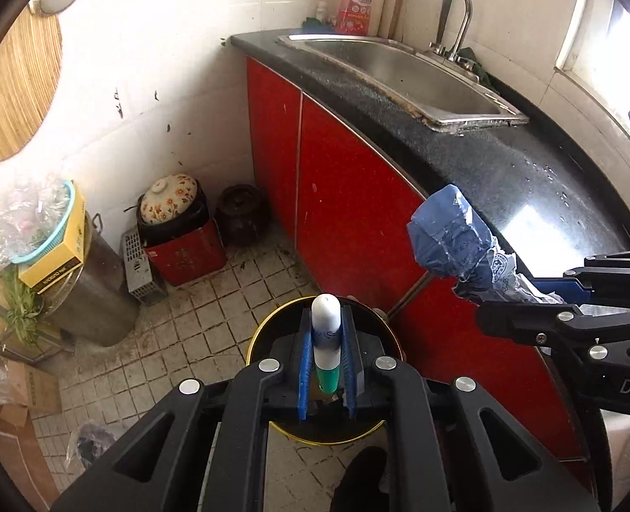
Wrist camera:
How far into the scene is pixel (533, 245), counting from the camera?

~172mm.

Estimate, in the real 3D scene, the distance from pixel (411, 71) to pixel (421, 48).

~149mm.

Compare pixel (421, 48) with pixel (443, 231): which one is closer to the camera?

Pixel (443, 231).

Which one's nearer, pixel (465, 185) or pixel (316, 143)?

Pixel (465, 185).

How far does pixel (439, 71) lie from the point of view of this shot?

~464mm.

I want to know how far pixel (411, 71) is from the camera.

~530mm.

